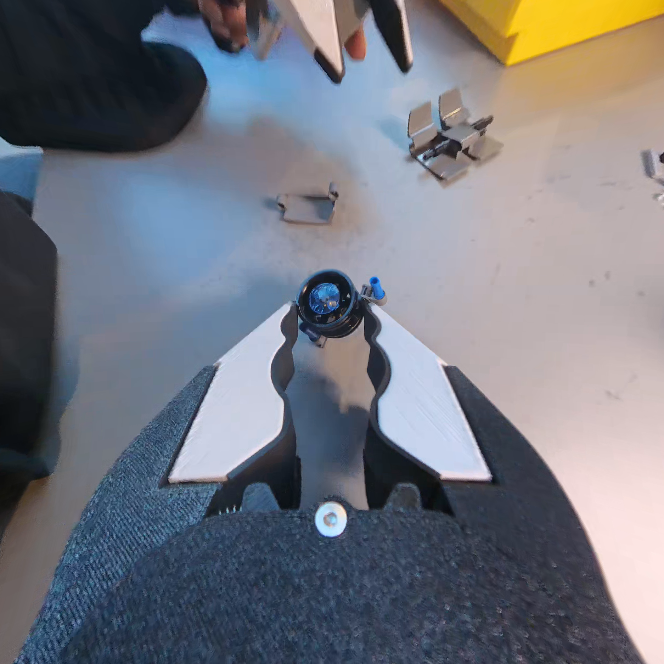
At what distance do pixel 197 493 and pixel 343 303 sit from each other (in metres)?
0.10

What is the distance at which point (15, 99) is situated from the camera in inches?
9.45

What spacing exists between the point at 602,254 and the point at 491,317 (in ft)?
0.28

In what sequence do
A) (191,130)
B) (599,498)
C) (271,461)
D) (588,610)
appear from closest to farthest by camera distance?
(588,610) → (271,461) → (599,498) → (191,130)

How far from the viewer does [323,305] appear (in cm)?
13.6

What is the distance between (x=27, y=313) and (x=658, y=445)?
0.35 m

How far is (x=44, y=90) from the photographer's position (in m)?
0.23

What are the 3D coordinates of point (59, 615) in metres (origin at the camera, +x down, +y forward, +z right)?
(0.043, 0.043, -0.042)

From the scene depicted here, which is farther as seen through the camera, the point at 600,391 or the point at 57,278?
the point at 57,278

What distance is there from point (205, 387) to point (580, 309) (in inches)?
8.02

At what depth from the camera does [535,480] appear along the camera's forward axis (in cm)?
6.1

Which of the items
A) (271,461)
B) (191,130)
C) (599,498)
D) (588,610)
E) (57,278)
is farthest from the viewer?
(191,130)

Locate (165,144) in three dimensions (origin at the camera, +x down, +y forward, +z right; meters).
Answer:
(-0.157, 0.242, -0.140)

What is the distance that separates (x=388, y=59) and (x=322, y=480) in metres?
0.35

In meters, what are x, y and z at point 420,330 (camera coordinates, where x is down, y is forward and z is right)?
(-0.001, 0.170, 0.052)

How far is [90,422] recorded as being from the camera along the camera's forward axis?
0.535 feet

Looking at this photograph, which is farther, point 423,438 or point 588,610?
point 423,438

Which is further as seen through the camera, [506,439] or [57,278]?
[57,278]

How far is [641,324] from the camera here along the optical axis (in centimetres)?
16.1

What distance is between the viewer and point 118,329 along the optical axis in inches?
7.22

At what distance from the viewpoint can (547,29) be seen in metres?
0.23

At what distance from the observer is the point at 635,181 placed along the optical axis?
196mm

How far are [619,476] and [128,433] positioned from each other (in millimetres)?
254
